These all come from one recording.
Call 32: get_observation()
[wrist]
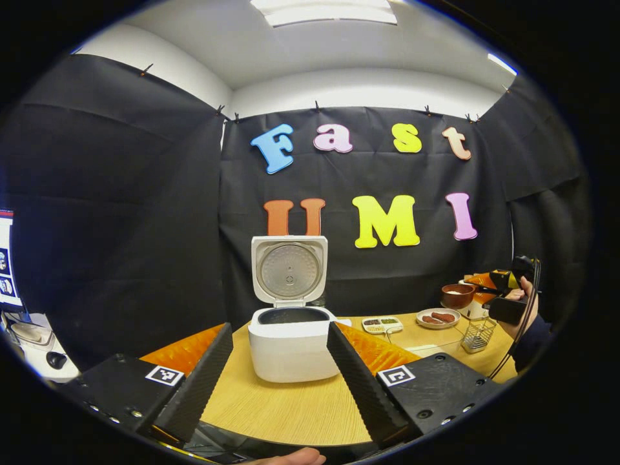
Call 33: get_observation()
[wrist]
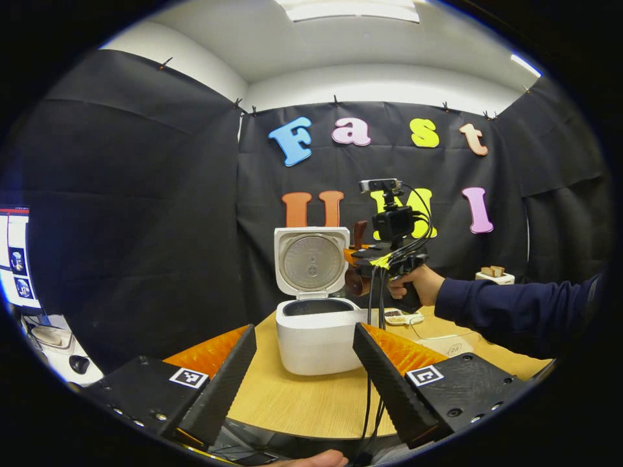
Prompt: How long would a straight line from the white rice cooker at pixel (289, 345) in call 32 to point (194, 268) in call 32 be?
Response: 71.7 cm

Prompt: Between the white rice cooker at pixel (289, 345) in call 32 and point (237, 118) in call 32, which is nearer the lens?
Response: The white rice cooker at pixel (289, 345) in call 32

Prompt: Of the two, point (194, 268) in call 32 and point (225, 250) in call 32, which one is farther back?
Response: Point (225, 250) in call 32

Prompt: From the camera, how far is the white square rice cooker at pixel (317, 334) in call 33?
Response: 35.1 cm

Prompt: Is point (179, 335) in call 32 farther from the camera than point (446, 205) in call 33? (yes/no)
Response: No

